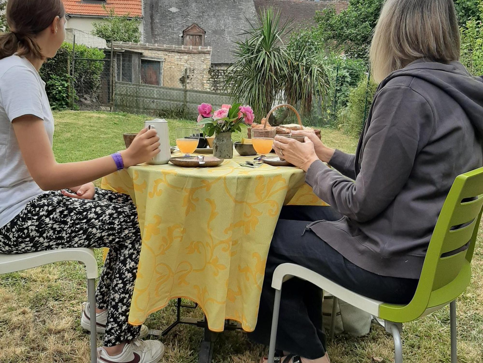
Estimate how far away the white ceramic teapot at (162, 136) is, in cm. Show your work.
Endpoints: (156, 118), (159, 164)
True size ~ 18.4 cm
Size in the image = sqrt((159 - 156)**2 + (164 - 118)**2) = 46 px
Focal length ~ 410 px
Depth = focal length * true size / size in the image = 410 * 18.4 / 46 = 164.0 cm
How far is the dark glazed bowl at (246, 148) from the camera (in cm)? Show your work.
Endpoints: (234, 142), (256, 154)
True size ~ 12.9 cm
Size in the image = sqrt((256 - 234)**2 + (154 - 142)**2) = 25 px
Depth = focal length * true size / size in the image = 410 * 12.9 / 25 = 211.6 cm
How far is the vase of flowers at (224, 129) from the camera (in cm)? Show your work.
Endpoints: (197, 119), (254, 119)
True size ~ 26.8 cm
Size in the image = 254 - 197 = 57 px
Depth = focal length * true size / size in the image = 410 * 26.8 / 57 = 192.8 cm
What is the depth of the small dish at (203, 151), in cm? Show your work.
Endpoints: (194, 150), (212, 150)
True size ~ 9.5 cm
Size in the image = 212 - 194 = 18 px
Depth = focal length * true size / size in the image = 410 * 9.5 / 18 = 216.4 cm
